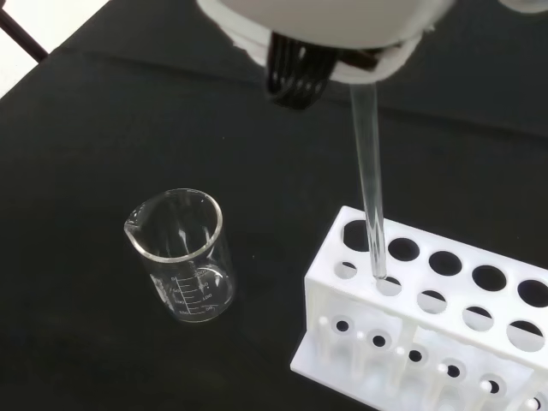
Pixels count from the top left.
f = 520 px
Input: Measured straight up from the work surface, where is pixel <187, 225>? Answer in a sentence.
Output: Pixel <187, 225> is 6.2cm above the work surface.
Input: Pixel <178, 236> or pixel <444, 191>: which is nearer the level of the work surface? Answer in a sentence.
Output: Of pixel <178, 236> and pixel <444, 191>, pixel <444, 191> is lower.
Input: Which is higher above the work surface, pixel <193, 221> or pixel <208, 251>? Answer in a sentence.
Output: Of pixel <193, 221> and pixel <208, 251>, pixel <208, 251> is higher.
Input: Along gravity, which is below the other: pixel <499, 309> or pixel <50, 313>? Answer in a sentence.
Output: The one that's lower is pixel <50, 313>.
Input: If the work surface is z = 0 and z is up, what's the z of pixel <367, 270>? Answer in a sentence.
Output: Measured up from the work surface, pixel <367, 270> is at 9.0cm.
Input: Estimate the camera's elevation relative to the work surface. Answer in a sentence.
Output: The camera is 39.3cm above the work surface.
